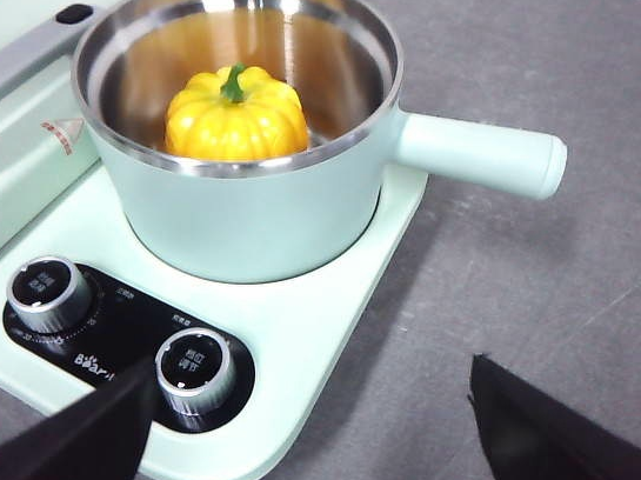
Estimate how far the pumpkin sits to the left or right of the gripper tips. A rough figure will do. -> left by 0.04 m
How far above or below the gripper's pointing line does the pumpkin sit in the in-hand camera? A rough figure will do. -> up by 0.04 m
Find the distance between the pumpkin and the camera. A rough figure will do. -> around 0.29 m
